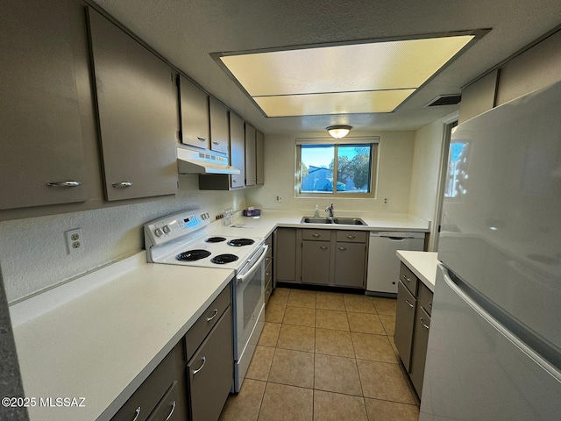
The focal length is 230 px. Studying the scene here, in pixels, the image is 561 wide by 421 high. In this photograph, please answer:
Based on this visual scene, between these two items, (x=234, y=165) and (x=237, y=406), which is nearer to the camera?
(x=237, y=406)

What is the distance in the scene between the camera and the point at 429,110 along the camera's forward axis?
7.27 ft

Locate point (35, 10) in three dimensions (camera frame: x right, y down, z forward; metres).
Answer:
(-0.73, -0.59, 0.68)

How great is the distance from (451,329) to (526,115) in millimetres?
782

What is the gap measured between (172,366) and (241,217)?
8.11 feet

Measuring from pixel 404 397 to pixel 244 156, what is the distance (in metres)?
2.50

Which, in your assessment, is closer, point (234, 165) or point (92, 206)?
point (92, 206)

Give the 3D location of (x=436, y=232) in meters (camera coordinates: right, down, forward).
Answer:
(1.72, 0.25, 2.54)

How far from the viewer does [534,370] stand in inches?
21.5

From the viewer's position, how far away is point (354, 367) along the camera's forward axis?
1.81 metres

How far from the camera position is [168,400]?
2.83 feet

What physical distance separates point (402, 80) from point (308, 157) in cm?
200

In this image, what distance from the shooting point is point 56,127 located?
29.2 inches

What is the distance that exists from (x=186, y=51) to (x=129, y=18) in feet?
0.94

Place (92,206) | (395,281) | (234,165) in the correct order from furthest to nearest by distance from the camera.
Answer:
1. (395,281)
2. (234,165)
3. (92,206)

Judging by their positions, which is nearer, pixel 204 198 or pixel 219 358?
pixel 219 358

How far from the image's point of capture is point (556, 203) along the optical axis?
20.2 inches

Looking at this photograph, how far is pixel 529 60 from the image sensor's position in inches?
45.7

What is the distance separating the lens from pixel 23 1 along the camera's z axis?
0.65 metres

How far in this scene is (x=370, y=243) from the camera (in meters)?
2.79

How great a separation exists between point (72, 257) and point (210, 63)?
49.5 inches

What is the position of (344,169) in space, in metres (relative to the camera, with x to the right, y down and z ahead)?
(0.97, -0.62, 3.50)

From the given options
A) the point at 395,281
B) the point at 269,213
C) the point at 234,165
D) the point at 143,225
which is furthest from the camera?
the point at 269,213
